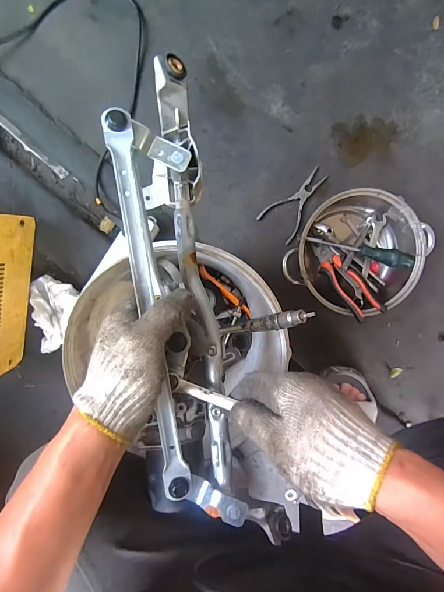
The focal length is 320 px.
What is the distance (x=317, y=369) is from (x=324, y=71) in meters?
0.567

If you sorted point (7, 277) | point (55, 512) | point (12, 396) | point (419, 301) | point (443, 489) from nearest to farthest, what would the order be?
1. point (443, 489)
2. point (55, 512)
3. point (7, 277)
4. point (419, 301)
5. point (12, 396)

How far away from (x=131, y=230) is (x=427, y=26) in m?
0.717

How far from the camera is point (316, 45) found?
1.938 feet

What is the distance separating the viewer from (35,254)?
0.618 metres

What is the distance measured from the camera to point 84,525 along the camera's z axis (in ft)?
0.838

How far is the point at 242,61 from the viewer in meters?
0.592

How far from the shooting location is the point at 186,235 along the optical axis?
0.344 metres

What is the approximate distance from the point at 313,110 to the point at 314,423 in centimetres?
58.6

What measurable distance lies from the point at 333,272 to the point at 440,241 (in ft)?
0.829

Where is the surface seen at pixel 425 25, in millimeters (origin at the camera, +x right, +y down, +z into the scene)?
(379, -505, 605)

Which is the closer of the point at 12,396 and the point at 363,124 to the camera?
the point at 363,124

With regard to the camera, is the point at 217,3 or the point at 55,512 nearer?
the point at 55,512

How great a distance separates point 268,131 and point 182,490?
59.3cm

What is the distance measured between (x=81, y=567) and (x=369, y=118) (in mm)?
778

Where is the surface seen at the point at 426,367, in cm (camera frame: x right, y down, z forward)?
(42.5, 14.8, 67.5)

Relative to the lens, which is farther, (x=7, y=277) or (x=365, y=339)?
(x=365, y=339)

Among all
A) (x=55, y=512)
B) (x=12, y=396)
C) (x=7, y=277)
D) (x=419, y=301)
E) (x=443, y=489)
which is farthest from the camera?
(x=12, y=396)

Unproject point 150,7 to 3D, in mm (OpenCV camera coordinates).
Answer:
(-127, -514, 578)

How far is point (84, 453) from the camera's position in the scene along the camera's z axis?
0.795 ft

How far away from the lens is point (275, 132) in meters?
0.612

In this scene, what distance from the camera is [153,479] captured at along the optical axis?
332 millimetres

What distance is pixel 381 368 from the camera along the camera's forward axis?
67.4cm
